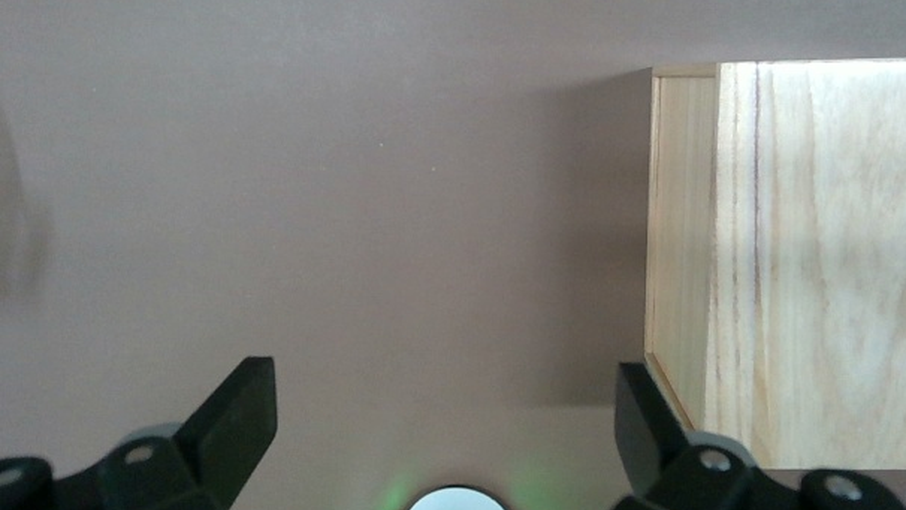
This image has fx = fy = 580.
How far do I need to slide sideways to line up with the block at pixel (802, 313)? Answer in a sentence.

For the fingers to line up with the block at pixel (802, 313), the hand should shift 10.6 inches to the right.

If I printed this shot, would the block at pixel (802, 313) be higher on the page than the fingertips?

Yes.

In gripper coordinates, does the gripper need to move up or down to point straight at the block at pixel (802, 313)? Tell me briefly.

The gripper should go down.

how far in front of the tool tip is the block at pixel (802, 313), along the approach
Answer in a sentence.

The forward distance from the fingertips along the tool axis to the block at pixel (802, 313) is 11.8 inches.

